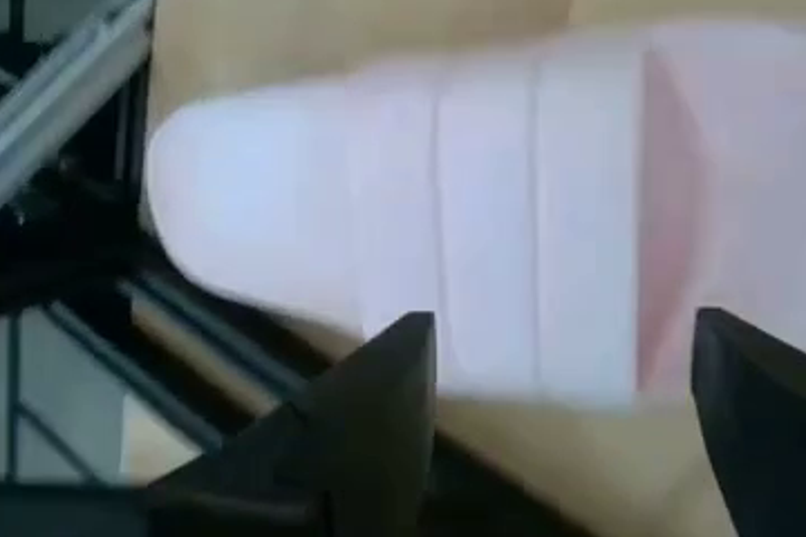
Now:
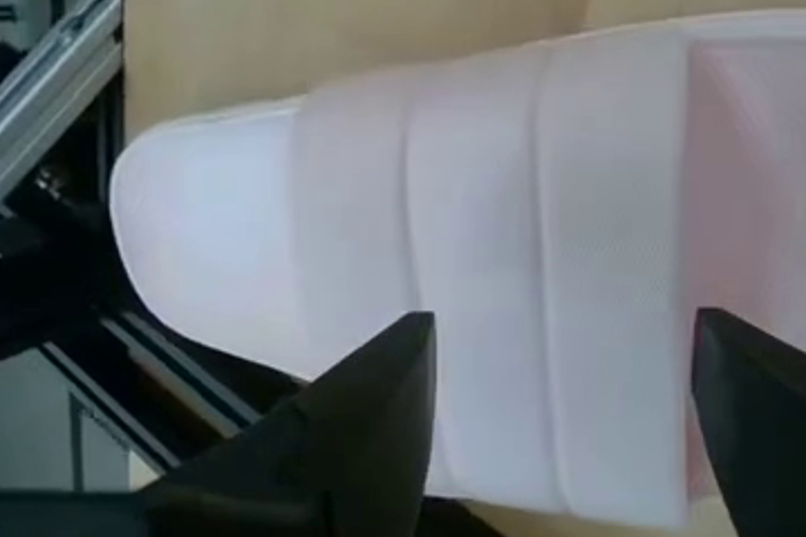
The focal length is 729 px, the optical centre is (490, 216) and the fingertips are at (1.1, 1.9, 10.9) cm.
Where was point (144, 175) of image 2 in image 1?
[184, 145]
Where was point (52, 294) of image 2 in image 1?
[69, 256]
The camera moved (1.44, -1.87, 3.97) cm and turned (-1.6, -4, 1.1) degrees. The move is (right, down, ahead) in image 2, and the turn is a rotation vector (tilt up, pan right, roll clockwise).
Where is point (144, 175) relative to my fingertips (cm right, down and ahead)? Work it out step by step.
Match in image 1: (184, 145)
Lens distortion: small
Without the rotation = (184, 145) rotated by (1.6, 4, -1.1) degrees = (240, 132)
Shift in x = 240 − 144 = 96 px
Pixels from centre = 240 − 490 = -250 px
Depth = (focal length × move right − pixels from centre × move ahead) / shift = (729 × 1.44 − (-250) × 3.97) / 96 = (1049.76 − (-992.5)) / 96 = 2042.26 / 96 = 21.3 cm
Right of the camera = (x − centre x) × depth / focal length = (144 − 490) × 21.3 / 729 = -10.1 cm
Down from the camera = (y − centre y) × depth / focal length = (175 − 216) × 21.3 / 729 = -1.2 cm
From the fingertips = (right, down, depth) − fingertips = (-10.1, -1.2, 21.3) − (1.1, 1.9, 10.9) = (-11.2, -3.1, 10.4) cm
Would the fingertips close on that exact spot? no
